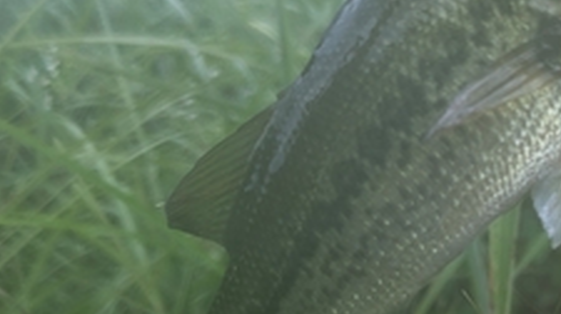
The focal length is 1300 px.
<question>Need the fish dorsal fin at (215, 183)'s length. (Unit: millimetres) Just the number.</question>
<answer>31</answer>
<question>Estimate how far from the lens the fish dorsal fin at (215, 183) is. (Unit: millimetres) Just the number.</question>
<answer>263</answer>
